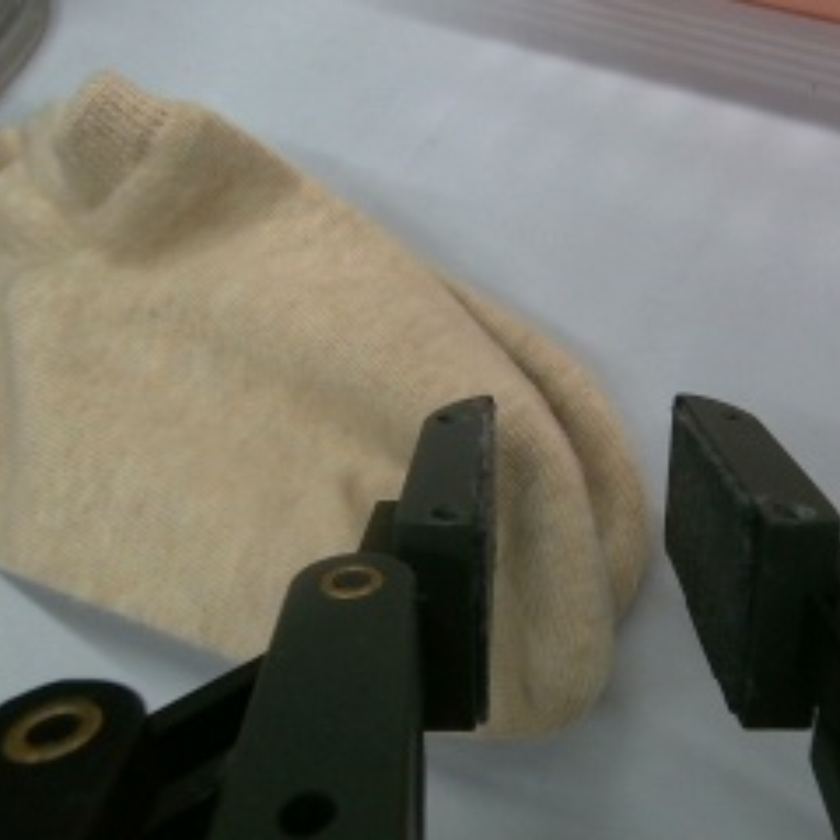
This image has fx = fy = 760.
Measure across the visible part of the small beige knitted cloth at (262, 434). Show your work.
Actual span ~ 7.6 cm
Endpoints: (137, 618), (393, 242)
Span in pixels = sqrt((393 - 137)**2 + (618 - 242)**2) = 455 px
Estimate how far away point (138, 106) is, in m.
0.130
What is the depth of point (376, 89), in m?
0.183
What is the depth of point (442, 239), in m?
0.160
